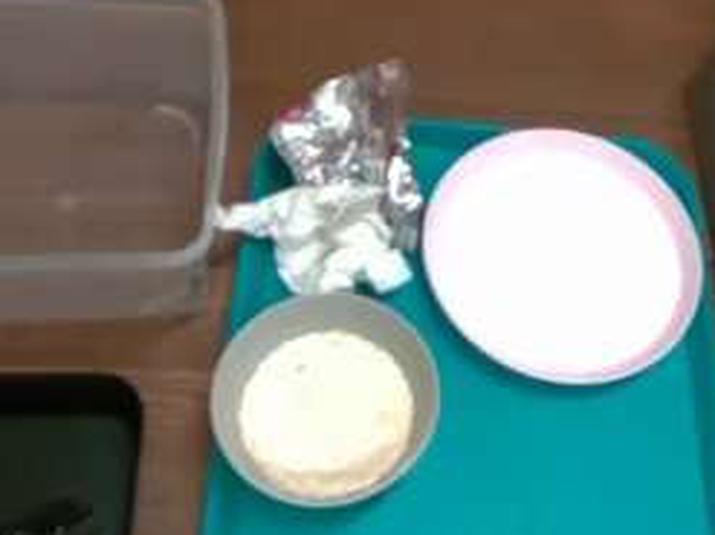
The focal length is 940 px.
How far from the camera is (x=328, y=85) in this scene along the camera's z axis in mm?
633

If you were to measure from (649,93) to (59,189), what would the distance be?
1.359 feet

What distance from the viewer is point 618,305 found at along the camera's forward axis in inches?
23.60

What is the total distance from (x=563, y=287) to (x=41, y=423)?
311 mm

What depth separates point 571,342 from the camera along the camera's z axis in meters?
0.587

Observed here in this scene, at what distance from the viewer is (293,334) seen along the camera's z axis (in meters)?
0.569

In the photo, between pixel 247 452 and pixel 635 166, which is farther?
pixel 635 166

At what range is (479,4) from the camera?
72.2 centimetres

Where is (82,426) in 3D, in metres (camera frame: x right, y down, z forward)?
(-0.145, 0.086, 0.561)

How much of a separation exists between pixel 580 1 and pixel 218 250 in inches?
13.75

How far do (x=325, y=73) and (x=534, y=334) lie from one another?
24.3 cm

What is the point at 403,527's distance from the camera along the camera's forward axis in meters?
0.541

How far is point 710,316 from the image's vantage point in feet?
1.949

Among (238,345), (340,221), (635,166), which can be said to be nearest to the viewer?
(238,345)

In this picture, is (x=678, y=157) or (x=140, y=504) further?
(x=678, y=157)

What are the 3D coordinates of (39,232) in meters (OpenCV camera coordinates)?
(-0.186, -0.022, 0.617)

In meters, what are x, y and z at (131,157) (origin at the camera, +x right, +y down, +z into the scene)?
(-0.140, -0.071, 0.642)

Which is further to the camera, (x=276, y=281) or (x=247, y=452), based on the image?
(x=276, y=281)

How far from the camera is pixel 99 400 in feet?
1.831

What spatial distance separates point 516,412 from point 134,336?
0.749ft

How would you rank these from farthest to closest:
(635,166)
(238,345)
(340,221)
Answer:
(635,166), (340,221), (238,345)

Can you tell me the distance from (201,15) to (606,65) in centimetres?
30.5

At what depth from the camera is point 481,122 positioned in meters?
0.669
